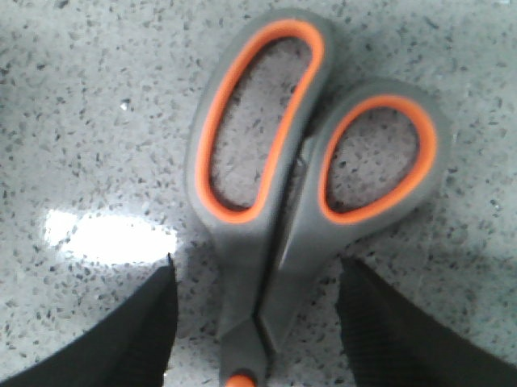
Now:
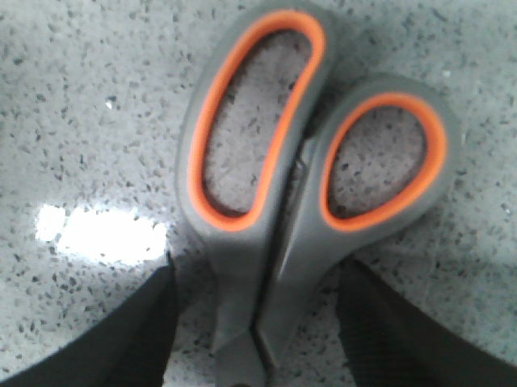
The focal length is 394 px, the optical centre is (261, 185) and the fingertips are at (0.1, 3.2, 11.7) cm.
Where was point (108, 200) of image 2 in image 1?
[121, 195]
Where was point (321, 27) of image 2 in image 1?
[320, 34]
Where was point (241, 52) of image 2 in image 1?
[247, 57]
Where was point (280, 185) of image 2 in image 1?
[282, 181]
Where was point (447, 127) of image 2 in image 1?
[439, 128]
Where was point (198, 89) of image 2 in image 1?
[206, 92]
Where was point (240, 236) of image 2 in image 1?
[244, 228]
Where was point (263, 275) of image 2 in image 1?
[265, 265]
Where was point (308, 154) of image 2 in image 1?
[308, 152]
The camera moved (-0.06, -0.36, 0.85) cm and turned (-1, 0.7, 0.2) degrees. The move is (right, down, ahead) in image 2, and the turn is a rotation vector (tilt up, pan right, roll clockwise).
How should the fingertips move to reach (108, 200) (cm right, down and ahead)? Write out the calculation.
Same point in image 1: (121, 195)
Lens distortion: small
Without the rotation = (121, 195) rotated by (1, -0.7, -0.2) degrees = (116, 189)
Shift in y = 189 - 200 = -11 px
Pixels from centre = 189 - 185 = 4 px
Depth = (focal length * move down - pixels from centre * move ahead) / shift = (394 * (-0.36) - 4 * 0.85) / (-11) = (-141.84 - 3.4) / (-11) = -145.24 / (-11) = 13.2 cm
Right of the camera = (x - centre x) * depth / focal length = (108 - 261) * 13.2 / 394 = -5.1 cm
Down from the camera = (y - centre y) * depth / focal length = (200 - 185) * 13.2 / 394 = 0.5 cm
From the fingertips = (right, down, depth) - fingertips = (-5.1, 0.5, 13.2) - (0.1, 3.2, 11.7) = (-5.2, -2.7, 1.5) cm
If I closed now, would that point be between the fingertips? no
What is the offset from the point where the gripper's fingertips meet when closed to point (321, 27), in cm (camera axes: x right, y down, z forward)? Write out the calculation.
Same point in image 1: (320, 34)
Lens distortion: small
Without the rotation = (320, 34) rotated by (1, -0.7, -0.2) degrees = (315, 26)
Shift in x = 315 - 321 = -6 px, too small to triangulate
Depth by eye: about 11.0 cm
Right of the camera = (x - centre x) * depth / focal length = (321 - 261) * 11.0 / 394 = 1.7 cm
Down from the camera = (y - centre y) * depth / focal length = (27 - 185) * 11.0 / 394 = -4.4 cm
From the fingertips = (right, down, depth) - fingertips = (1.7, -4.4, 11.0) - (0.1, 3.2, 11.7) = (1.6, -7.6, -0.7) cm
If I closed now, would that point be between the fingertips? no
